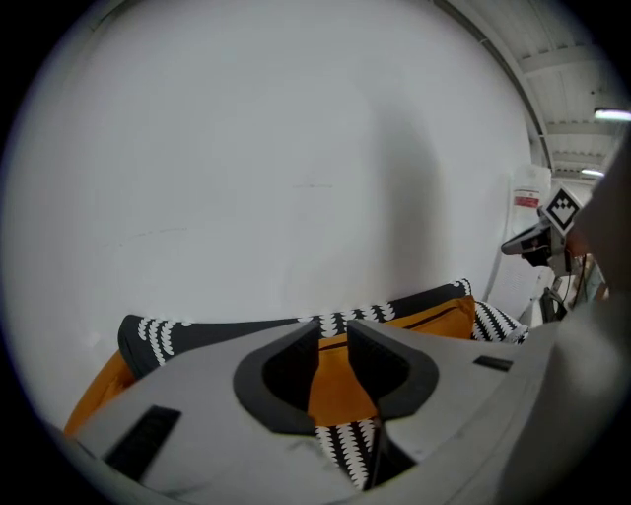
[request] From where this photo was taken, how far away is the point at (422, 215)?
[reply] 0.414 metres
[request] From where this photo was taken, how far away is the point at (230, 311)?
[reply] 0.365 metres
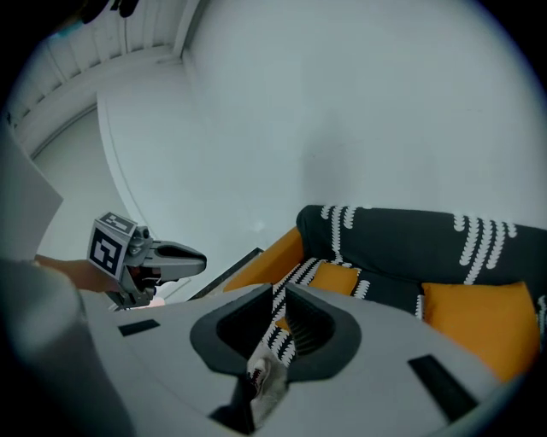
[request] From where this photo was taken, how far away is the point at (228, 223)?
[reply] 1.293 metres
[request] From where this photo was taken, how far away is the point at (264, 236)?
[reply] 1.312 metres
